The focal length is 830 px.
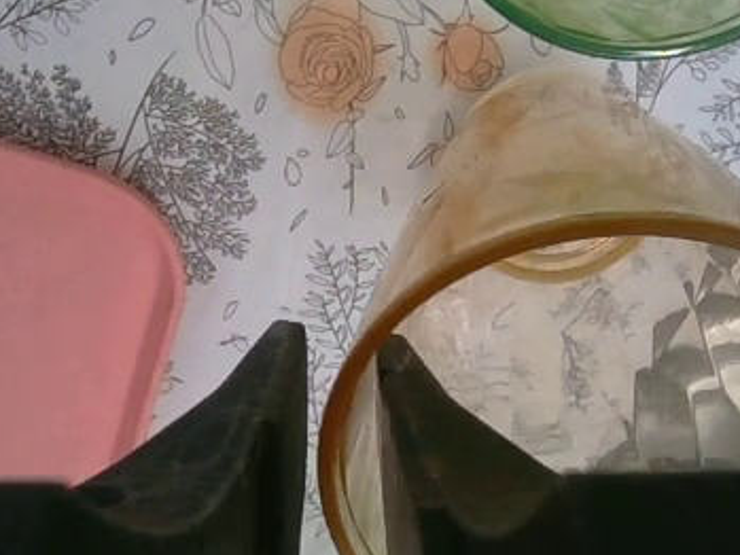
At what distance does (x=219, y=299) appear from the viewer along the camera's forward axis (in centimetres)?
25.5

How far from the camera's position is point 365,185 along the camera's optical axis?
243 mm

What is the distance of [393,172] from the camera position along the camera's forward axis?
242mm

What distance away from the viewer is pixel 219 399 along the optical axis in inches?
4.17

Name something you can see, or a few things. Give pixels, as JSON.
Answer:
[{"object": "tall orange glass", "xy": [615, 174]}]

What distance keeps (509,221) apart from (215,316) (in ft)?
0.52

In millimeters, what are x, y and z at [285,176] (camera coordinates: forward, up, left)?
(240, 29, 25)

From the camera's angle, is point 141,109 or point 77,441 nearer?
point 141,109

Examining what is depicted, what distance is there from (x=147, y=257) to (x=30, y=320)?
0.04 meters

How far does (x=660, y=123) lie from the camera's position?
240 millimetres

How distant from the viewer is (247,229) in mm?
246

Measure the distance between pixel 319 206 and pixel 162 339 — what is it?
0.203ft

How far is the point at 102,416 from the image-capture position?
26.7cm

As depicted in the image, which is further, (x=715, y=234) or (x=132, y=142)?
(x=132, y=142)

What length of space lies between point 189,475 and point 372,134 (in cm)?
16.8

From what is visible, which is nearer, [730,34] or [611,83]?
[730,34]

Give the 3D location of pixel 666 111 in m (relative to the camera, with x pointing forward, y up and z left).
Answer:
(0.240, 0.048, -0.085)

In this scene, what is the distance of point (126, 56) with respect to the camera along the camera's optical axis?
220 millimetres
